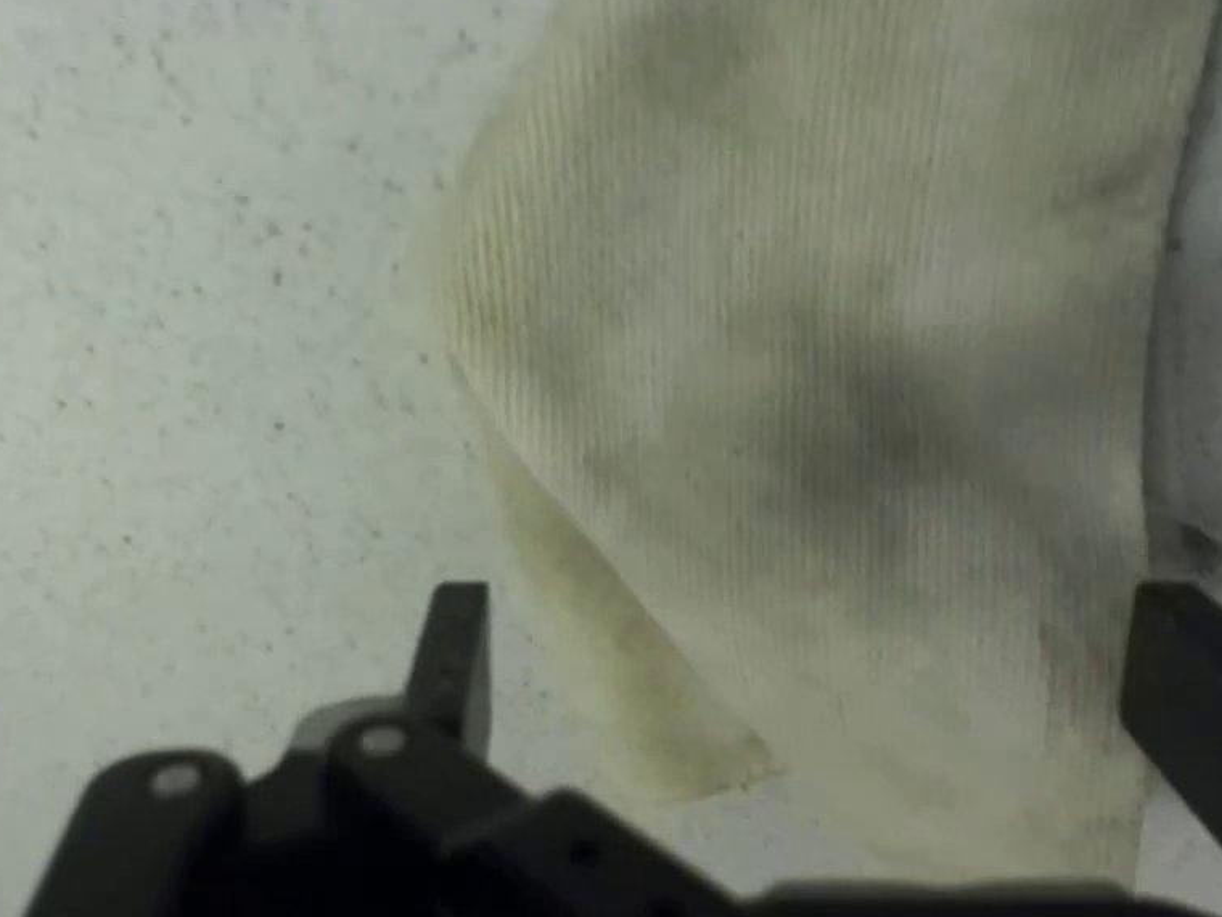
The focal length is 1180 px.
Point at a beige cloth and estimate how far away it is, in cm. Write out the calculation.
Location: (857, 308)
Endpoints: (435, 311), (1145, 391)
Size in pixels = sqrt((1145 - 435)^2 + (391 - 311)^2) = 714 px
Real size ≈ 13.6 cm
Depth = focal length * real size / size in pixels = 1180 * 13.6 / 714 = 22.5 cm
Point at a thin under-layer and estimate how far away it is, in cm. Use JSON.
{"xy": [650, 678], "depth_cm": 27.8}
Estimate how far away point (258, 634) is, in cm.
29.8
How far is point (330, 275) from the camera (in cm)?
23.7
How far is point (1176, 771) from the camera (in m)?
0.146
